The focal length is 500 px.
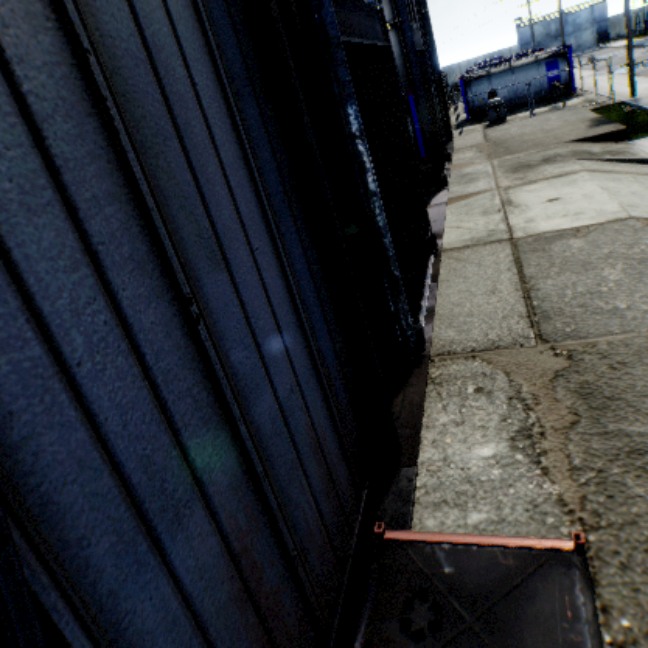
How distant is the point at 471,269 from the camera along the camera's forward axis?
9.60 m

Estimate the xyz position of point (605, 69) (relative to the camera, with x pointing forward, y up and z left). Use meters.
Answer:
(40.76, 21.88, -23.98)

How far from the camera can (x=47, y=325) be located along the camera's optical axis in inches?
69.9

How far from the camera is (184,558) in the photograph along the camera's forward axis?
7.69 feet

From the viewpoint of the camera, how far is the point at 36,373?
172cm

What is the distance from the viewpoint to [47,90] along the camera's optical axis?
73.3 inches

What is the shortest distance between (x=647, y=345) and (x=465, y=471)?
2.92 m

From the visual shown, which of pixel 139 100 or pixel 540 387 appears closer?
pixel 139 100

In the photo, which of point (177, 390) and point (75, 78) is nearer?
point (75, 78)

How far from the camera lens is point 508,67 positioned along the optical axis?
104 ft

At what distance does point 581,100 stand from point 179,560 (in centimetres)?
3303

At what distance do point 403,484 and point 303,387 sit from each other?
2033 mm

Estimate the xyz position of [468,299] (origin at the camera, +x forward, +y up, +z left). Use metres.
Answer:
(8.53, 0.47, -2.47)

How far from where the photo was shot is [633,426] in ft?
16.7

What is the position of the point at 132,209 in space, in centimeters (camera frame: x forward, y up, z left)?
(225, 54, 89)

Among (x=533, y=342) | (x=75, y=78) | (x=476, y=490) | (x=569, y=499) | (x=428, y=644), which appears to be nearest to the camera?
(x=75, y=78)

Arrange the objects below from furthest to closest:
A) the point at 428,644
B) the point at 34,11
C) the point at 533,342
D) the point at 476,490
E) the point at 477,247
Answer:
the point at 477,247 > the point at 533,342 > the point at 476,490 > the point at 428,644 > the point at 34,11

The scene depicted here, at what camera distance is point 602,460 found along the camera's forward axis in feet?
15.9

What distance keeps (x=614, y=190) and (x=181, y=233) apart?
12005 mm

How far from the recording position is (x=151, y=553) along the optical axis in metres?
2.15

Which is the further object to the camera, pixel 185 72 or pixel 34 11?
pixel 185 72

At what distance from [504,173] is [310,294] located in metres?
13.7

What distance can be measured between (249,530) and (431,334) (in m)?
5.35
